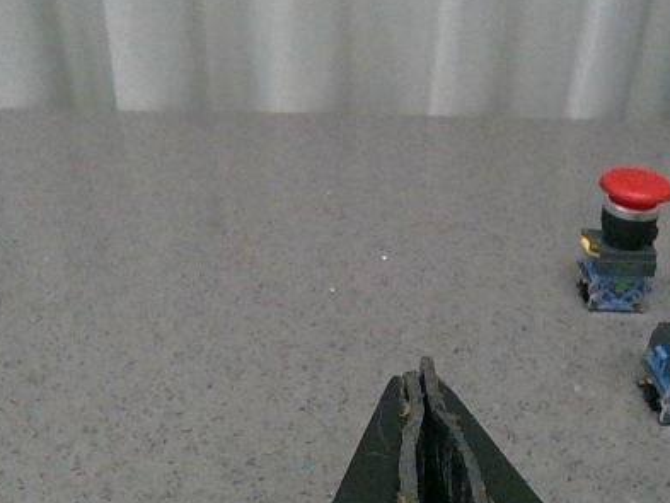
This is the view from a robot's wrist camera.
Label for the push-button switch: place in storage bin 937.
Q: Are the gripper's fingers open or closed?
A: The gripper is closed.
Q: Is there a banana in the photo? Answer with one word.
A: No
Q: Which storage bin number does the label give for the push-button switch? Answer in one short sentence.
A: The push-button switch goes in storage bin 937.
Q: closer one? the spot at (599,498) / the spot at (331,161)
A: The spot at (599,498).
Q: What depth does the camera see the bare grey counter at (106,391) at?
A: 32.5cm.
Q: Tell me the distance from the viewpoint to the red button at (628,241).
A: 36.4cm.
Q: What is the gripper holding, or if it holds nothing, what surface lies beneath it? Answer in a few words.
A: A speckled grey surface
